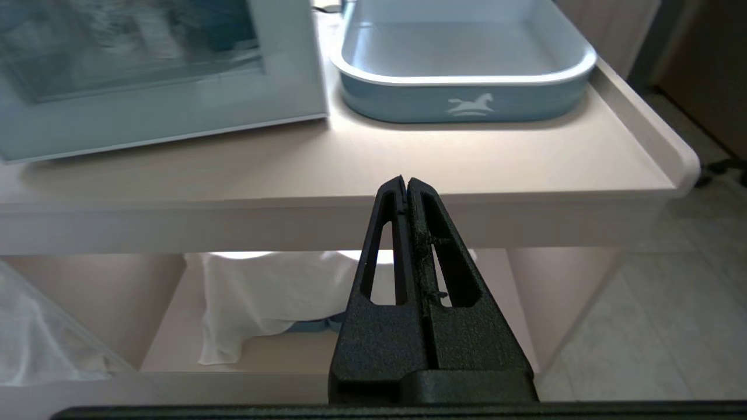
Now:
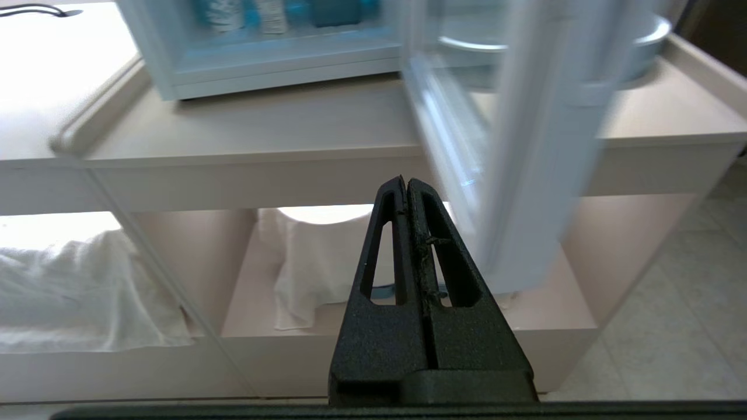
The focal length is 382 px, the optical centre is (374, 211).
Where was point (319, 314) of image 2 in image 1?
[246, 349]
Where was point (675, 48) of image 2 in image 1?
[605, 80]
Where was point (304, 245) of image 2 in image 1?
[224, 280]
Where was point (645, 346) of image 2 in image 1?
[609, 377]
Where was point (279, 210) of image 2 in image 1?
hidden
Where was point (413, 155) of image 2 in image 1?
[288, 207]
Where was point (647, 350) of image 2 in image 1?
[611, 381]
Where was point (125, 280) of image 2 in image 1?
[34, 312]
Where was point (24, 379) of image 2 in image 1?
out of view
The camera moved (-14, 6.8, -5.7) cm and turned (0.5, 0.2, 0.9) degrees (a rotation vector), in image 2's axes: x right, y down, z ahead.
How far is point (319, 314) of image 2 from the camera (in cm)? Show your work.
Same point in image 1: (246, 349)
Lens distortion: small
Without the rotation = (246, 349) rotated by (-0.5, -0.2, -0.9) degrees = (246, 355)
Shift in x = 246 - 319 = -73 px
Pixels from centre = 246 - 374 = -128 px
Depth = (focal length * move right - pixels from centre * move ahead) / shift = (382 * (-14) - (-128) * (-5.7)) / (-73) = (-5348 - 729.6) / (-73) = -6077.6 / (-73) = 83.3 cm
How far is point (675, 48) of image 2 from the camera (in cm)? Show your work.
Same point in image 1: (605, 80)
Lens distortion: small
Without the rotation = (605, 80) rotated by (-0.5, -0.2, -0.9) degrees = (600, 80)
Shift in x = 600 - 675 = -75 px
Pixels from centre = 600 - 374 = 226 px
Depth = (focal length * move right - pixels from centre * move ahead) / shift = (382 * (-14) - 226 * (-5.7)) / (-75) = (-5348 - (-1288.2)) / (-75) = -4059.8 / (-75) = 54.1 cm
